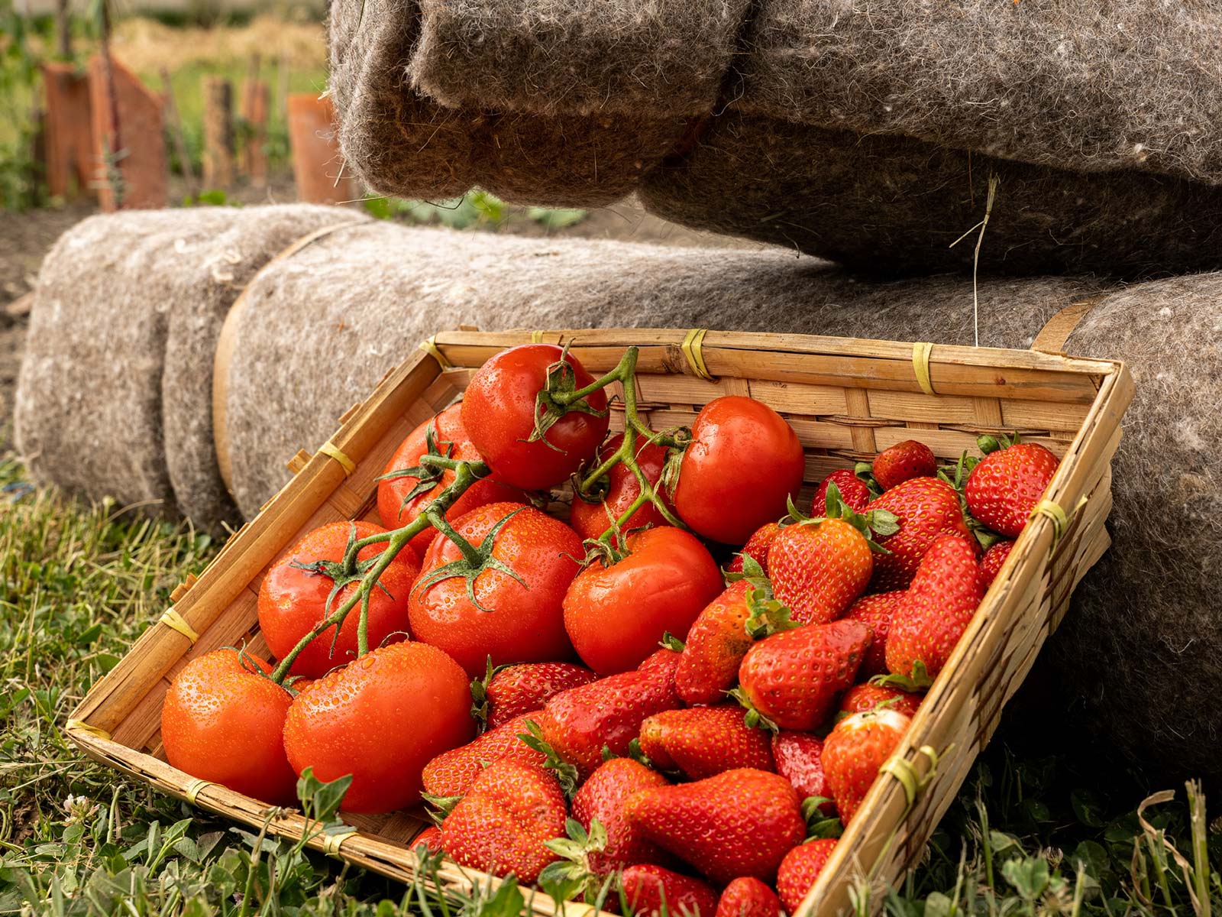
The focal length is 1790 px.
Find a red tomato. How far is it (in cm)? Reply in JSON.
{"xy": [382, 724], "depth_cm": 66.8}
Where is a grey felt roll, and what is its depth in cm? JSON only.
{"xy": [142, 350], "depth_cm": 110.2}
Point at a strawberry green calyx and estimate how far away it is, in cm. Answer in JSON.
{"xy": [851, 517], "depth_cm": 64.6}
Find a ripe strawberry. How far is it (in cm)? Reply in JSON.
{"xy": [724, 822], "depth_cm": 58.1}
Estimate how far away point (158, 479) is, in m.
1.121
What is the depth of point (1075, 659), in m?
0.726
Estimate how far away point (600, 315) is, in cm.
90.0
